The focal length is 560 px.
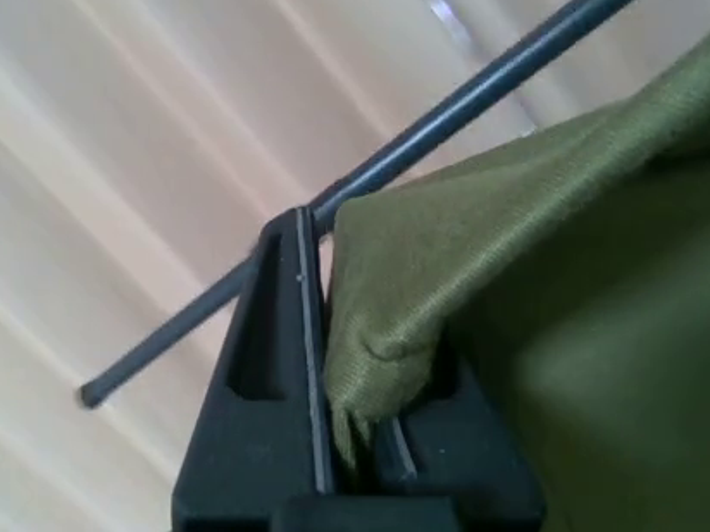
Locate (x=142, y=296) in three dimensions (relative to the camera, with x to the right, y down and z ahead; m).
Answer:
(-0.269, 0.039, 0.682)

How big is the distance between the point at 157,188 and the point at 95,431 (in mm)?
400

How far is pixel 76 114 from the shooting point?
0.57 m

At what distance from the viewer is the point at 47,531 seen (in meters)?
0.88

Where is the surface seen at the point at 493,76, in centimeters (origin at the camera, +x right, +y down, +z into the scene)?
(7.6, -10.7, 32.8)

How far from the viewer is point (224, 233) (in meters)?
0.63

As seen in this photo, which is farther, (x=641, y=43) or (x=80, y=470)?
(x=80, y=470)

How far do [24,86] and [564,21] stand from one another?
0.52 metres

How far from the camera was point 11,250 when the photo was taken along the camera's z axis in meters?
0.65

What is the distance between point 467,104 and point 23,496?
2.992ft

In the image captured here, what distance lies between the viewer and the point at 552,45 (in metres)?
0.32

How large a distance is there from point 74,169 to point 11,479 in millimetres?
553

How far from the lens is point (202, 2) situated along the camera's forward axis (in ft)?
1.71

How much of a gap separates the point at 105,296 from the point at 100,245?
0.07m

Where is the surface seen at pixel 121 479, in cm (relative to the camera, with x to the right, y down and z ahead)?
(-35.2, 32.2, 81.4)

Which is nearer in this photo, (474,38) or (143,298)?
(474,38)

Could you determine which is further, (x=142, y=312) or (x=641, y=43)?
(x=142, y=312)

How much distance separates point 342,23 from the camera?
0.54m

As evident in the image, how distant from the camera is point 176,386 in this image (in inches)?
28.68

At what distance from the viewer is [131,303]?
0.69 metres

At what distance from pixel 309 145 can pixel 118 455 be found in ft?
1.78
